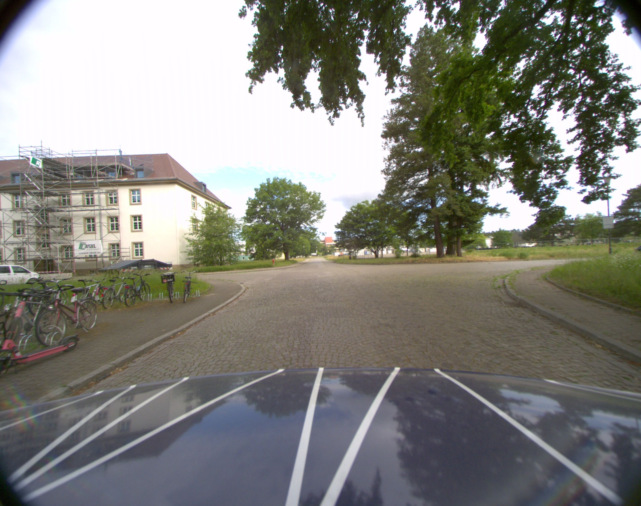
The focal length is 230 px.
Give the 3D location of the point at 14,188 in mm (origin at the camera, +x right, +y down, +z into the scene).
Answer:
(-38907, -8433, 28542)

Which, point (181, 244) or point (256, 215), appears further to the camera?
point (256, 215)

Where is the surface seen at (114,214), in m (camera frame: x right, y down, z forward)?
(-26.76, -5.33, 29.09)

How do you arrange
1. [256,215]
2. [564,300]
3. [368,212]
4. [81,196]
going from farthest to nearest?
[256,215] → [368,212] → [81,196] → [564,300]

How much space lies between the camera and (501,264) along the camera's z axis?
19934 mm

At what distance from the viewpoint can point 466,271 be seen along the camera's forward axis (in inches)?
601

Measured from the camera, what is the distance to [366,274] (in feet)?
53.3

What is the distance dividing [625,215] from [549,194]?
105143 millimetres

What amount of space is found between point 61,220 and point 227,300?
119 ft

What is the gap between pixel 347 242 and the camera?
142ft

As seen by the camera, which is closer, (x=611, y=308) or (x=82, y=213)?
(x=611, y=308)

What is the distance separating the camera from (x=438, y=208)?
21.1 meters

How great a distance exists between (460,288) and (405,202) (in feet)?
54.5

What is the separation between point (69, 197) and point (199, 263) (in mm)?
18654

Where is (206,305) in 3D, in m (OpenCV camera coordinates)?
(-4.29, 1.86, 8.39)

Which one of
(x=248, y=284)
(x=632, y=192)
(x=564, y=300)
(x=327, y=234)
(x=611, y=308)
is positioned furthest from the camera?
(x=632, y=192)

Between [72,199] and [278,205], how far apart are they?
2726 centimetres

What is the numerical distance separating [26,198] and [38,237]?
17.1 feet

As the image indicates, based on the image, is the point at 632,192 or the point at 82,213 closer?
the point at 82,213

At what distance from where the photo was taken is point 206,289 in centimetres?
1161

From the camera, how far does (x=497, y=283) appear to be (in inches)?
412

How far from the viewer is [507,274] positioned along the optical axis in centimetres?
1341

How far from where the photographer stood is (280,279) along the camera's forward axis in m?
15.5
